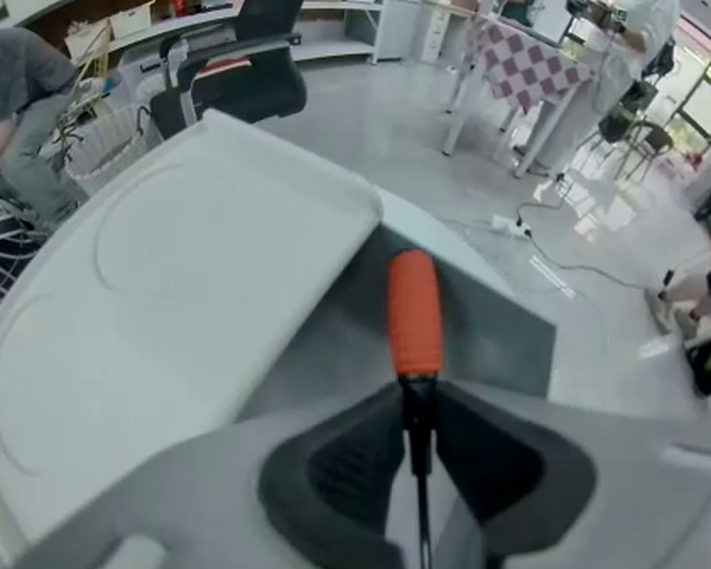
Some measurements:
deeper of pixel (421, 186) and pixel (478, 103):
pixel (478, 103)
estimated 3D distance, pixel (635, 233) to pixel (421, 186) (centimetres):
178.4
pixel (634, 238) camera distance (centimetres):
116.4
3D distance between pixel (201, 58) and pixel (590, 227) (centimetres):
202.1
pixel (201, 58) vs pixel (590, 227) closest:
pixel (201, 58)
